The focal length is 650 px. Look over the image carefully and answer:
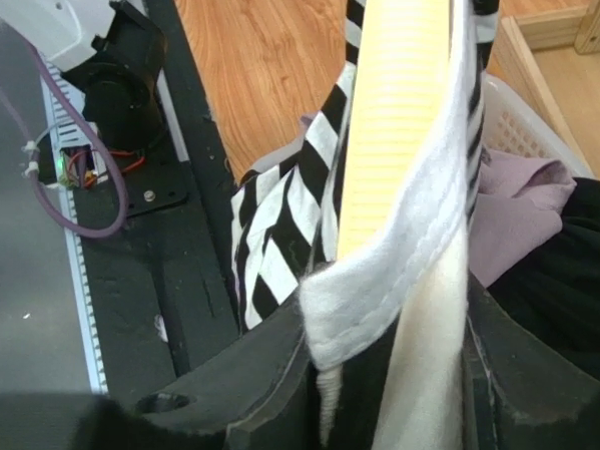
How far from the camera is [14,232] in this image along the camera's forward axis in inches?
25.91

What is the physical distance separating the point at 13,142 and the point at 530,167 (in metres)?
0.529

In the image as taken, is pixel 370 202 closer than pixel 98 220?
Yes

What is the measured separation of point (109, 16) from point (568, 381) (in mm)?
571

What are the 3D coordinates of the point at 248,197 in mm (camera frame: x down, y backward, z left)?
(-21, -513, 37)

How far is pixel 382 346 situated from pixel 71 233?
1.927 feet

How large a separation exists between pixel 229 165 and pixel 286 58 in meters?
0.161

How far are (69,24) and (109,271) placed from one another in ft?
0.717

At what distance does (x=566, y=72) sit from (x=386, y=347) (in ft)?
2.283

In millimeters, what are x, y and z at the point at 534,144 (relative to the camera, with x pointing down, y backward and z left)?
(-72, -553, -210)

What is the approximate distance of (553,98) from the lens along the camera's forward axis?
68.9cm

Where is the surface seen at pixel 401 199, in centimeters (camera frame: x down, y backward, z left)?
(-0.4, -10.9, -1.8)

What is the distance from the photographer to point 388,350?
108mm

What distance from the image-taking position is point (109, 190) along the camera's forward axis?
0.669 m

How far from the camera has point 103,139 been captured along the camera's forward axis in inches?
26.02

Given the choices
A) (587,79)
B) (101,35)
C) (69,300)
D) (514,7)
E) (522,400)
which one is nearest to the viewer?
(522,400)

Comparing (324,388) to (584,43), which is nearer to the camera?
(324,388)

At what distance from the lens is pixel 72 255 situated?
0.637m

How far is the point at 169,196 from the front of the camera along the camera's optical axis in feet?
2.158

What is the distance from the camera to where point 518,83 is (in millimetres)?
678

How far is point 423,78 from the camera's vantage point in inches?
4.75

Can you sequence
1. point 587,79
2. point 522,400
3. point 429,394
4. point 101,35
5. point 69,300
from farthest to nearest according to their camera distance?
point 587,79 > point 69,300 > point 101,35 > point 429,394 > point 522,400

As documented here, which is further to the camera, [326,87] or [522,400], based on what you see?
[326,87]
